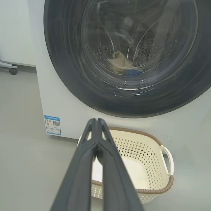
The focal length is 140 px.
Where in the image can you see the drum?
(123, 63)

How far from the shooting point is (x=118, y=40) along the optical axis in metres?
0.44

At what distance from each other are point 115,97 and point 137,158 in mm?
297

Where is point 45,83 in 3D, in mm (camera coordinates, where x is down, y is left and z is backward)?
(-75, 207, -480)

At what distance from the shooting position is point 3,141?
605mm

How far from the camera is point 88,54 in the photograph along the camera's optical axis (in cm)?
43.0

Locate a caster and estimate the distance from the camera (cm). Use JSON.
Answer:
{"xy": [12, 70], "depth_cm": 110.8}

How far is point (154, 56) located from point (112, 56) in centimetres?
13.1

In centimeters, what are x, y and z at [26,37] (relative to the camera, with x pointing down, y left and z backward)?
(-49.4, 56.8, -98.0)

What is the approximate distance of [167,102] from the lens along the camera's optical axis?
43.6cm

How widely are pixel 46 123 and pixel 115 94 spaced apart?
0.33 metres

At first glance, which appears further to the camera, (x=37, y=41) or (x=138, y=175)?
(x=138, y=175)

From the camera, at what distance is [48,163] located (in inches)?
21.88

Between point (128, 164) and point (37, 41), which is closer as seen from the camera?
point (37, 41)

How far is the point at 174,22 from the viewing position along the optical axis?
0.38m

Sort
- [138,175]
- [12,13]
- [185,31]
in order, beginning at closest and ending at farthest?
[185,31] < [138,175] < [12,13]

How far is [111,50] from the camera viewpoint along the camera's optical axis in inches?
18.15

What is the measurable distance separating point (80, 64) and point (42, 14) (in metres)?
0.17

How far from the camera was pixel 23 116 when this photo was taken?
74.6 cm
